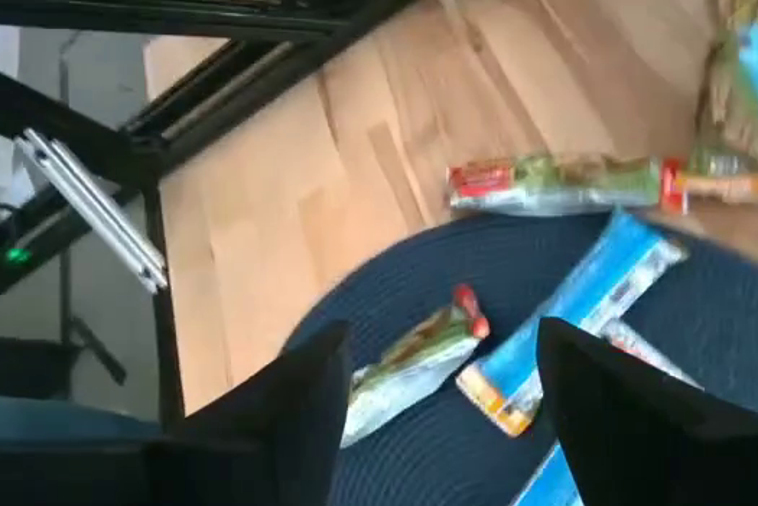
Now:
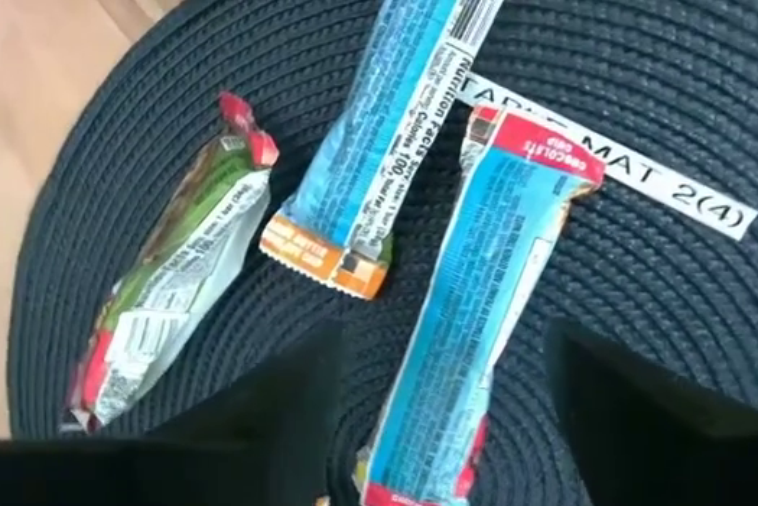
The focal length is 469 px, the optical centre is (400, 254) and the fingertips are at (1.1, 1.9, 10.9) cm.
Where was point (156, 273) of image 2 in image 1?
[391, 376]
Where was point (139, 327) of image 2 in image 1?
[366, 403]
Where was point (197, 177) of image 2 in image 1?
[433, 327]
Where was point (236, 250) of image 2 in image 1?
[437, 376]
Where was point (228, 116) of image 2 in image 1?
[462, 298]
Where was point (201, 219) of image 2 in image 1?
[431, 354]
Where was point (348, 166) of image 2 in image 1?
[527, 354]
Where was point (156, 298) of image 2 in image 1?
[382, 389]
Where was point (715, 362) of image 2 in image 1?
out of view
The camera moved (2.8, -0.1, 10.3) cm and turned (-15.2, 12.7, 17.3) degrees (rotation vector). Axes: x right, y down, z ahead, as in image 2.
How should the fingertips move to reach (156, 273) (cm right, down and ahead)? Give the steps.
Same point in image 1: (391, 376)
Lens distortion: small
Without the rotation = (391, 376) rotated by (15.2, -12.7, -17.3) degrees = (306, 264)
Shift in x = 306 - 156 = 150 px
Pixels from centre = 306 - 400 = -94 px
Depth = (focal length * move right - pixels from centre * move ahead) / shift = (469 * 2.8 - (-94) * 10.3) / 150 = (1313.2 - (-968.2)) / 150 = 2281.4 / 150 = 15.2 cm
Right of the camera = (x - centre x) * depth / focal length = (156 - 400) * 15.2 / 469 = -7.9 cm
Down from the camera = (y - centre y) * depth / focal length = (273 - 254) * 15.2 / 469 = 0.6 cm
From the fingertips = (right, down, depth) - fingertips = (-7.9, 0.6, 15.2) - (1.1, 1.9, 10.9) = (-9.0, -1.3, 4.3) cm
Between the fingers? no
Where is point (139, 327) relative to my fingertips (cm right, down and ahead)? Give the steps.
Same point in image 1: (366, 403)
Lens distortion: small
Without the rotation = (366, 403) rotated by (15.2, -12.7, -17.3) degrees = (291, 297)
Shift in x = 291 - 139 = 152 px
Pixels from centre = 291 - 400 = -109 px
Depth = (focal length * move right - pixels from centre * move ahead) / shift = (469 * 2.8 - (-109) * 10.3) / 152 = (1313.2 - (-1122.7)) / 152 = 2435.9 / 152 = 16.0 cm
Right of the camera = (x - centre x) * depth / focal length = (139 - 400) * 16.0 / 469 = -8.9 cm
Down from the camera = (y - centre y) * depth / focal length = (327 - 254) * 16.0 / 469 = 2.5 cm
From the fingertips = (right, down, depth) - fingertips = (-8.9, 2.5, 16.0) - (1.1, 1.9, 10.9) = (-10.0, 0.6, 5.1) cm
Between the fingers? no
